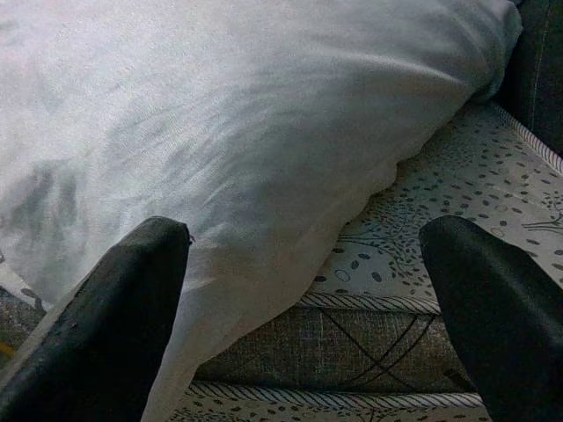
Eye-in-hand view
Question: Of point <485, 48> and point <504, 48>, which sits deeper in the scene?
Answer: Point <504, 48>

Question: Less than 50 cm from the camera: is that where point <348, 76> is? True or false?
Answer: True

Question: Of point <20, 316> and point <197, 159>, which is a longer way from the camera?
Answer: Point <20, 316>

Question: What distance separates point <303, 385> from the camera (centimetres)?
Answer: Approximately 22.1 cm

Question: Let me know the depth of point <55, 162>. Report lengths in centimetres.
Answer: Approximately 16.7 cm

